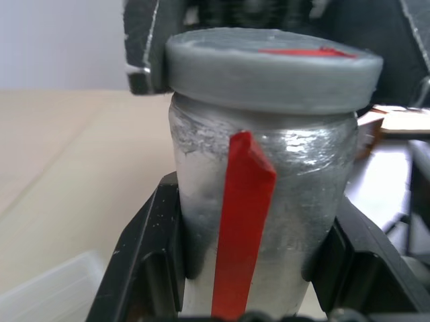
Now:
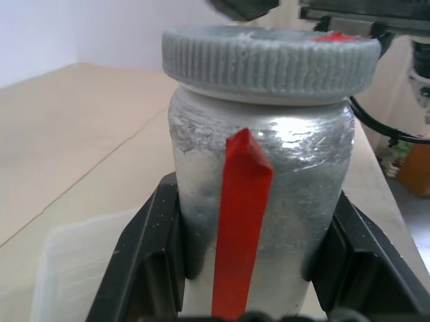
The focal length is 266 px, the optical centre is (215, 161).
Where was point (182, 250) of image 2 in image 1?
on the gripper
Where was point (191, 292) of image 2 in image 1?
moved
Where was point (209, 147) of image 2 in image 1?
moved
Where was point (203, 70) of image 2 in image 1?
moved
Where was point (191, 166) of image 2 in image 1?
moved
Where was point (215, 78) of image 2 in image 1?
moved
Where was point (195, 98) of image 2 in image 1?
moved
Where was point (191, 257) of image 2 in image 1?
on the gripper
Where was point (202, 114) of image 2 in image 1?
moved
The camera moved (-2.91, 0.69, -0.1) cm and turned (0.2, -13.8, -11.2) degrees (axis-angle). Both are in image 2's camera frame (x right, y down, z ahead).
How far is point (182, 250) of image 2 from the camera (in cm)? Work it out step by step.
Same point in image 1: it moves with the camera, so can't triangulate
Depth by eye ≈ 7.2 cm
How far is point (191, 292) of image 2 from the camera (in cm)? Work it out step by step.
Same point in image 1: it moved, so can't triangulate
Depth by eye ≈ 8.0 cm
